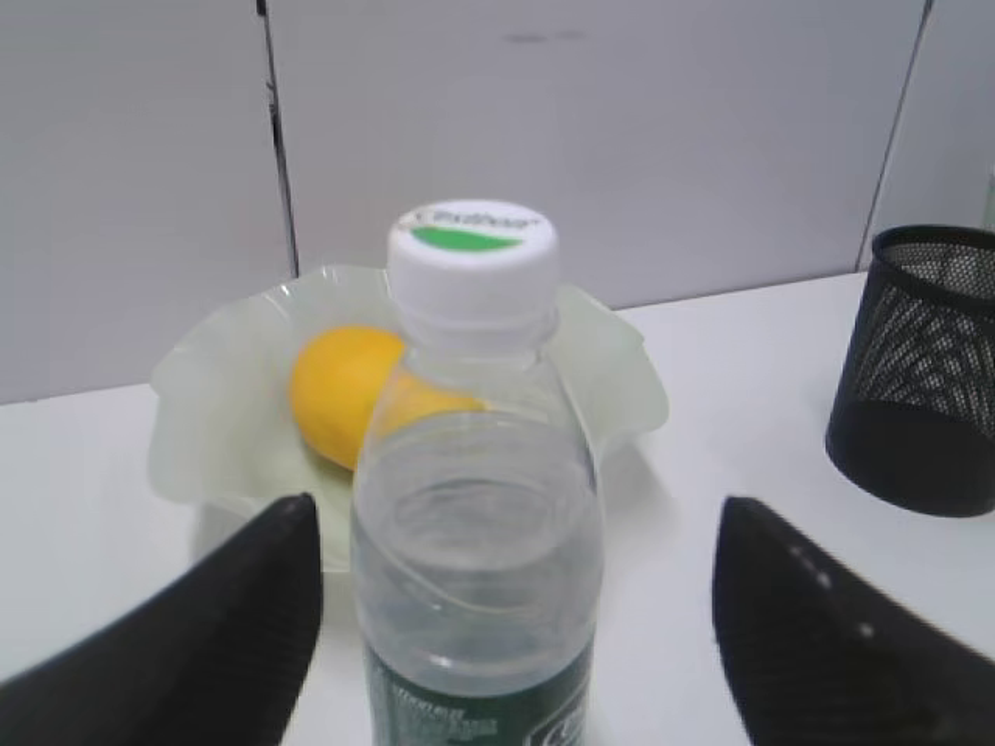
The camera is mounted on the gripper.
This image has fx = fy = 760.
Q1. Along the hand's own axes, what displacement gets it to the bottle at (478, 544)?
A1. Left by 0.006 metres; down by 0.021 metres; forward by 0.030 metres.

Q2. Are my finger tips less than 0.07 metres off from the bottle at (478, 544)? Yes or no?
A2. Yes.

